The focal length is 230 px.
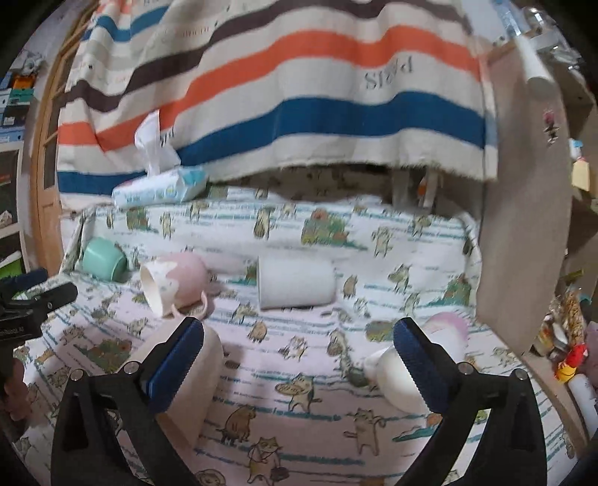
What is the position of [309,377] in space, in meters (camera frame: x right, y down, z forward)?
(0.011, 0.128, 0.212)

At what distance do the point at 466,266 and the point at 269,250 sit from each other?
14.89 inches

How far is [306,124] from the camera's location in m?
0.307

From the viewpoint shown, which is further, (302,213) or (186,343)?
(302,213)

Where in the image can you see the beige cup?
(190, 377)

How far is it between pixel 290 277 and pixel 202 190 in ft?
0.995

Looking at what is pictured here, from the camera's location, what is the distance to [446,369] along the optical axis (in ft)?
0.209

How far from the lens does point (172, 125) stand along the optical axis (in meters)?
0.404

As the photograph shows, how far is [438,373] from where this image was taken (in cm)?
6.3

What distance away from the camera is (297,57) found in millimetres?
271

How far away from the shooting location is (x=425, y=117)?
0.249 metres

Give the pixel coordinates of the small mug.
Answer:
[403, 370]

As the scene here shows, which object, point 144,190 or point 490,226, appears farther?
point 144,190

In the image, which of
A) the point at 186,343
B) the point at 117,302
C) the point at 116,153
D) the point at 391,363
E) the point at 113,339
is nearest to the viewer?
the point at 186,343

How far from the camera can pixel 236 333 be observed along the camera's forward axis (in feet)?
0.915

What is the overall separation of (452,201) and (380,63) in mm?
309

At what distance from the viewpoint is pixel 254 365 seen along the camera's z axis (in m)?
0.226

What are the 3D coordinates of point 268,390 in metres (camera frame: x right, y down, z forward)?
(-0.029, 0.133, 0.192)

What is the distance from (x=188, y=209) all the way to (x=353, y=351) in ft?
1.175

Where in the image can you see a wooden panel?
(523,243)
